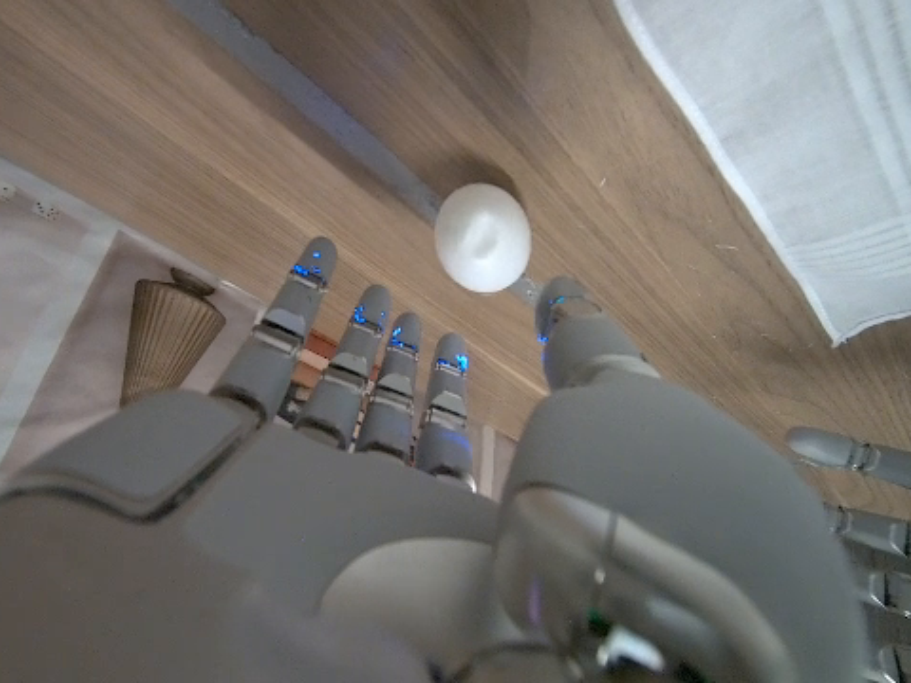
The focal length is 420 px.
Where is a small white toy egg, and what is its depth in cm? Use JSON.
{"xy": [483, 239], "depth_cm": 18.3}
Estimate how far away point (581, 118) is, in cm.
15.9
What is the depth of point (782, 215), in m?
0.168
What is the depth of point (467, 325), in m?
0.347
